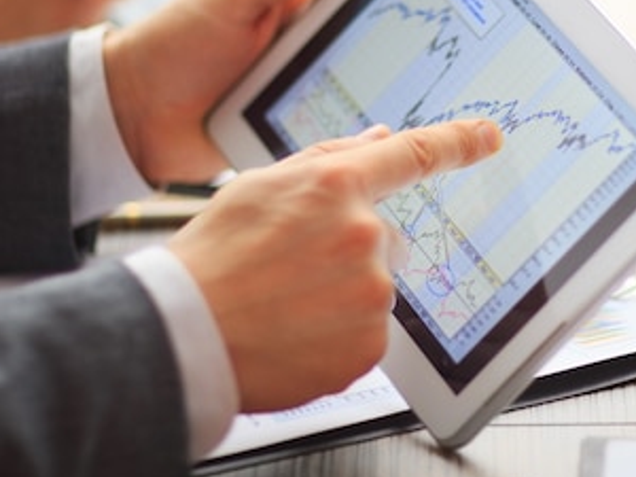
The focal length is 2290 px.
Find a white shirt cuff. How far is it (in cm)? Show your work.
Location: (191, 346)
Opposite edges: (157, 246), (221, 439)
Apparent span = √((221 − 157)² + (439 − 246)²) = 203 px
True span ≈ 8.9 cm
Depth = focal length × true span / apparent span = 2290 × 8.9 / 203 = 100.4 cm
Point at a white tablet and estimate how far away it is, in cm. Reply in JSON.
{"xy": [503, 208], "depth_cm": 106.7}
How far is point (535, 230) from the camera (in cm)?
105.2
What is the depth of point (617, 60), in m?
1.052
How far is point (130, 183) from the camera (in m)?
1.243
